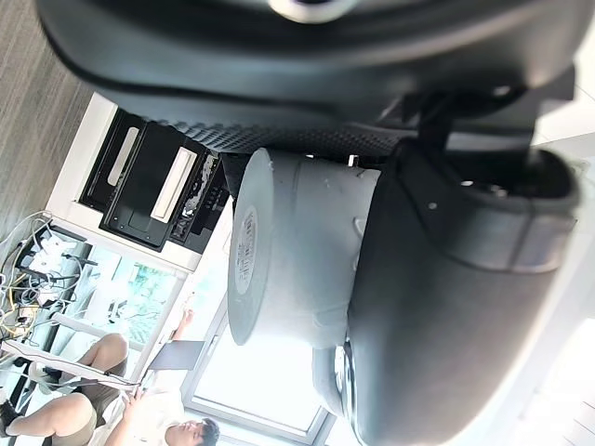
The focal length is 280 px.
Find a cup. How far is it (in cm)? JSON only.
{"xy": [288, 251], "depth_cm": 6.9}
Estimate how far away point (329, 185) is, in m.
0.077
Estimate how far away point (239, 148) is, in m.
0.094
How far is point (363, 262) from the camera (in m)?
0.067
